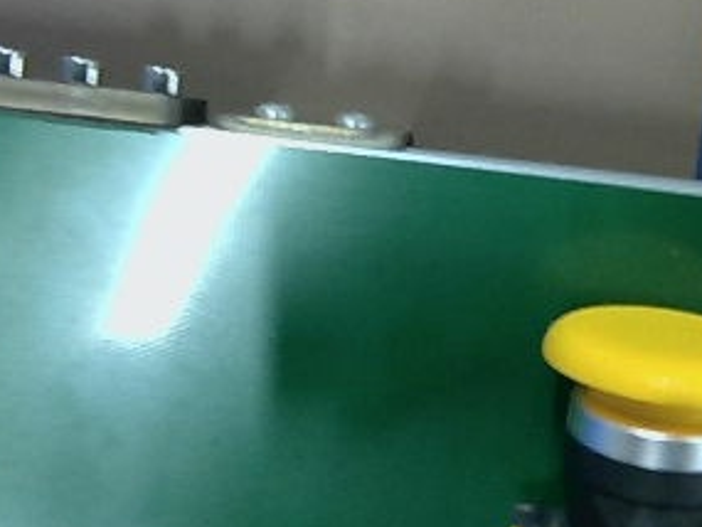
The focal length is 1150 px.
Tell me how far into the scene pixel (506, 72) sits, measured from the camera. Roughly is fine. Spell it out.
Answer: Eleven inches.
Find which of pixel (639, 121) and pixel (217, 227) lies farther from the camera.
Answer: Pixel (639, 121).
Tell me which of pixel (20, 380) and pixel (447, 40) sits nearer to the lens.
Answer: Pixel (20, 380).
How far is pixel (20, 380) away from pixel (447, 40)? Roughly is fine. Spell it out.
Answer: Five inches.
How far are pixel (217, 227) and pixel (639, 121) from each other? Roughly is fine. Spell it out.
Answer: Four inches.
How far does pixel (481, 237) lie from the point of view of this shot? Roughly is fine. Spell it out.
Answer: Nine inches.
How far away from the viewer does pixel (439, 249) sit? Roughly is fine. Spell it out.
Answer: Nine inches.
